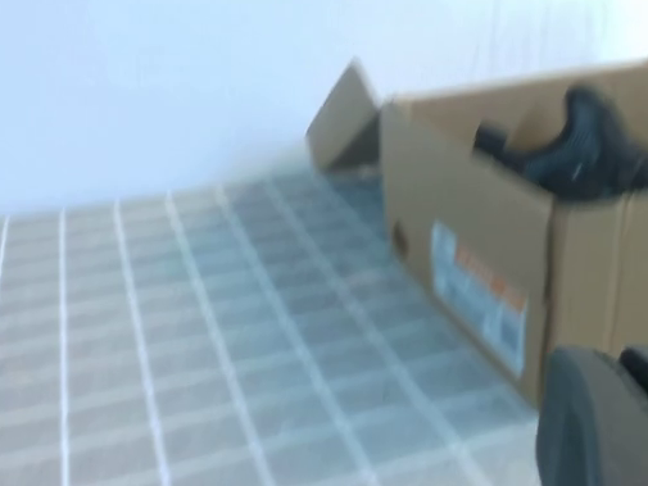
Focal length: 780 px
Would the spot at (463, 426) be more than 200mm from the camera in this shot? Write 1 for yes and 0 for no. 1
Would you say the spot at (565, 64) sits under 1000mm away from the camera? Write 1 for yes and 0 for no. 1
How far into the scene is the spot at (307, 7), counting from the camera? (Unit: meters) About 0.681m.
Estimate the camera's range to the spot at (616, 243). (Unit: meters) About 0.374m.
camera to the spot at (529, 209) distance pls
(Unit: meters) About 0.377m.
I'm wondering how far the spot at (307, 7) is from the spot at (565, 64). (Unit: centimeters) About 27.6cm.
